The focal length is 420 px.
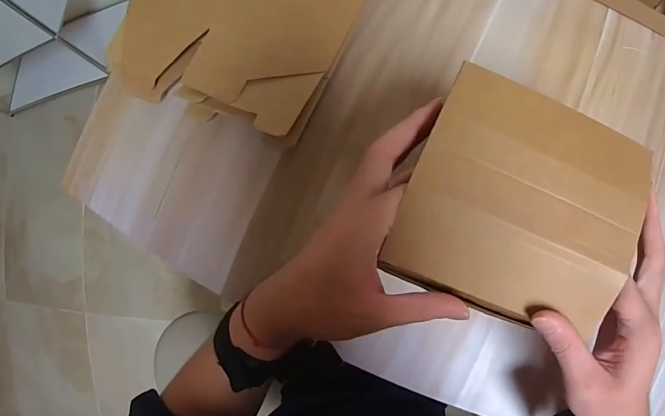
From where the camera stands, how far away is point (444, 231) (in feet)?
0.817

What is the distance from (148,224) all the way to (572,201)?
442 mm

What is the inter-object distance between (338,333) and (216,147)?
272 mm

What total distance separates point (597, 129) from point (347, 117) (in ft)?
0.873

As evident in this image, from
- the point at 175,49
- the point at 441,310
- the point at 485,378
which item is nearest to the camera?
the point at 441,310

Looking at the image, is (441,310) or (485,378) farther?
(485,378)

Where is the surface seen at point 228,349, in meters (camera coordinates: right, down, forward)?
(-0.083, 0.107, 0.304)

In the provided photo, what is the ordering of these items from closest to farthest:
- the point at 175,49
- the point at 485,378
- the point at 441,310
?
the point at 441,310
the point at 485,378
the point at 175,49

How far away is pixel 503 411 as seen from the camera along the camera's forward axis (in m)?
0.372

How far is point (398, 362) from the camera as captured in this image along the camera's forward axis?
0.396 m

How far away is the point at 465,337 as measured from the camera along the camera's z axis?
1.282ft

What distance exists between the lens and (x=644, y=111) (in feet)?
1.233

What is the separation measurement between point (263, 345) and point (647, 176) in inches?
11.44

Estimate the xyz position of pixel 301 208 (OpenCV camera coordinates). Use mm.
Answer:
(-32, 0, 440)

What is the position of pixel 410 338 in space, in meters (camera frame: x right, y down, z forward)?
(0.074, 0.129, 0.396)

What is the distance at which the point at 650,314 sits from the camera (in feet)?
0.661

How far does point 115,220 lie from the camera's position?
1.573 feet

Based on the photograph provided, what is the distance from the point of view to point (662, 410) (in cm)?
32.9

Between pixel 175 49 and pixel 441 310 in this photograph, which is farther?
pixel 175 49

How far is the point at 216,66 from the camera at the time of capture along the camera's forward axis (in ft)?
1.398

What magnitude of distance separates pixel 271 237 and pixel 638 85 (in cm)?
45.6

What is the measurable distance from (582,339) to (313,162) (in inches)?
12.14
